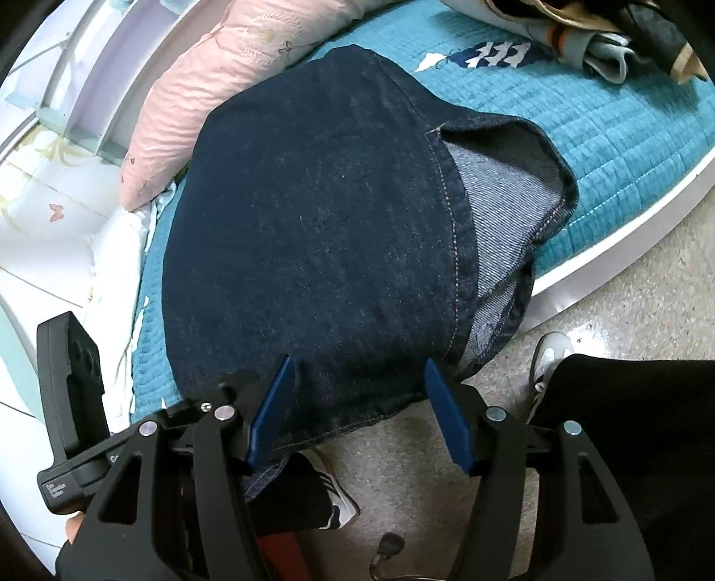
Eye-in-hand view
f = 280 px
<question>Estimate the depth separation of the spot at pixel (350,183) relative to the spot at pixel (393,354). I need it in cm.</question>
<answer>2.0 centimeters</answer>
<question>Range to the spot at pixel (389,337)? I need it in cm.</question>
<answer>11.3 centimeters</answer>
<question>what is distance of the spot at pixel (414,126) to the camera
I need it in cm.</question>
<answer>12.7 centimeters</answer>
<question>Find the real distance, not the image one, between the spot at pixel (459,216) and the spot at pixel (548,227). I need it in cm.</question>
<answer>4.2 centimeters</answer>
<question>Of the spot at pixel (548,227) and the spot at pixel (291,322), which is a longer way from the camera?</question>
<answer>the spot at pixel (291,322)</answer>
